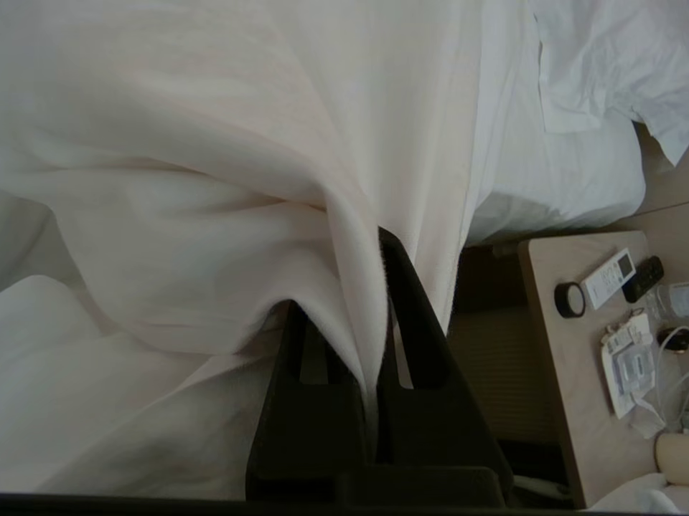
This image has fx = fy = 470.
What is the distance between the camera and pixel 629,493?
76.0 cm
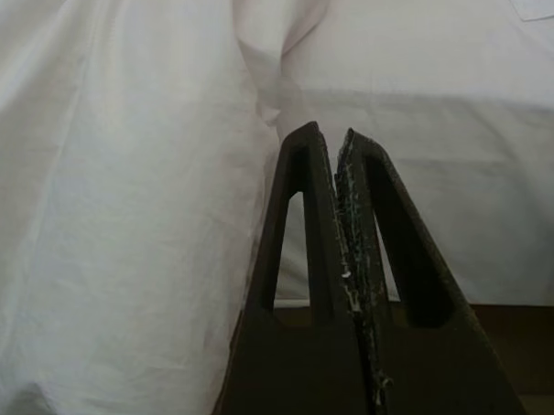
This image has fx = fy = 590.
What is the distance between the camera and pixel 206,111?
40.3 cm
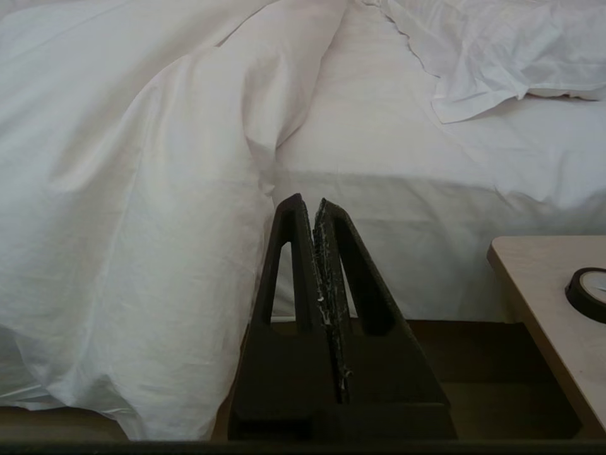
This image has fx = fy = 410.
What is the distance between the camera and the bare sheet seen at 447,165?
49.9 cm
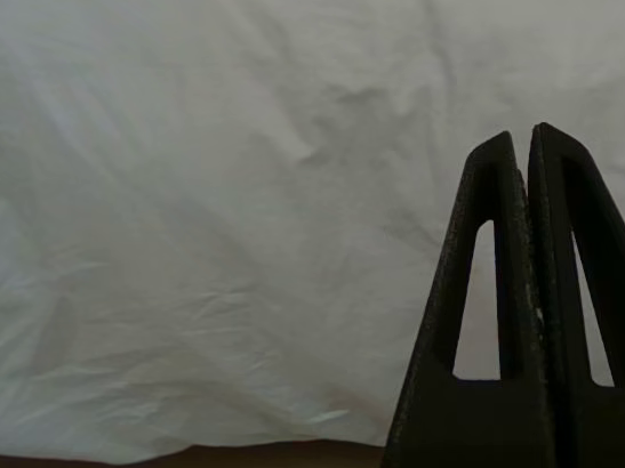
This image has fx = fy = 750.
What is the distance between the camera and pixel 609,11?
43.4 cm
